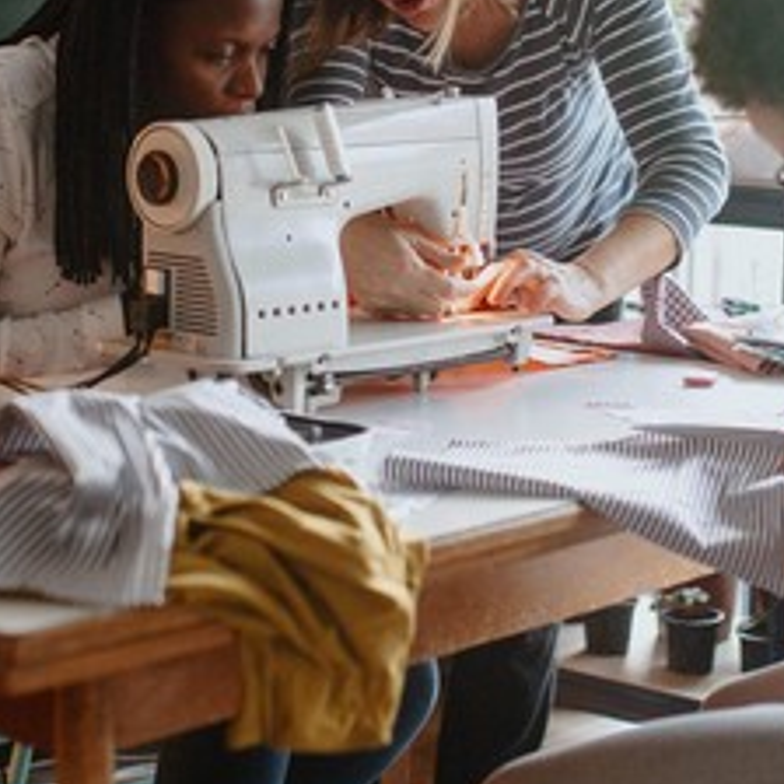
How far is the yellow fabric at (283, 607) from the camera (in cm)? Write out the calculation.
Edge pixels: (313, 466), (312, 755)
Physical size ≈ 18.2 cm
Apparent size = sqrt((313 - 312)^2 + (755 - 466)^2) = 289 px
Focal length ≈ 2350 px
Depth = focal length * physical size / apparent size = 2350 * 18.2 / 289 = 148.0 cm
